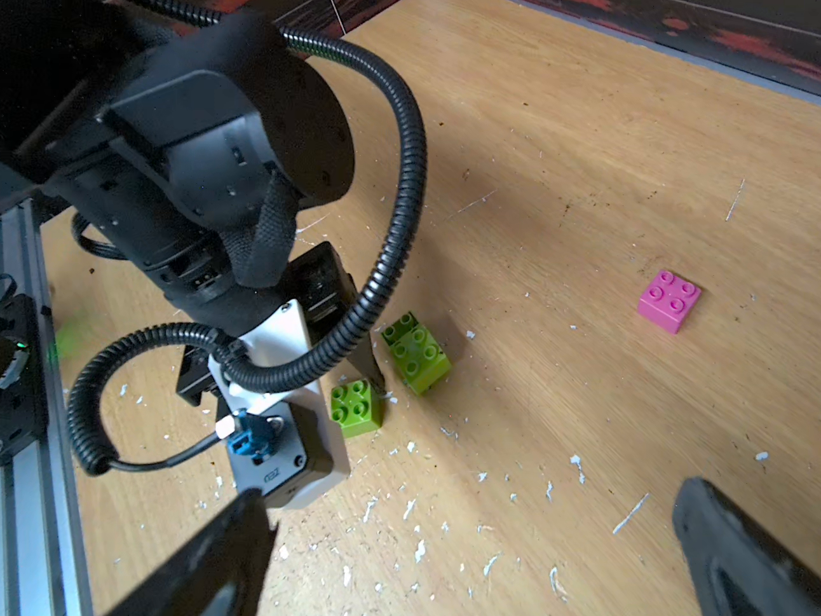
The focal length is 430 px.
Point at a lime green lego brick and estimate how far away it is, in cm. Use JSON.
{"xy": [354, 400], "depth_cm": 32.0}
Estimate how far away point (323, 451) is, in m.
0.193
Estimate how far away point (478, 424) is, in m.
0.308
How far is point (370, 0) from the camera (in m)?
0.777
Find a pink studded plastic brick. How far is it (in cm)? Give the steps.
Pixel: (668, 300)
Edges: (654, 322), (681, 279)
Apparent size = sqrt((681 - 654)^2 + (322 - 279)^2) = 51 px
True size ≈ 3.6 cm
Distance = focal length * true size / apparent size = 430 * 3.6 / 51 = 30.4 cm
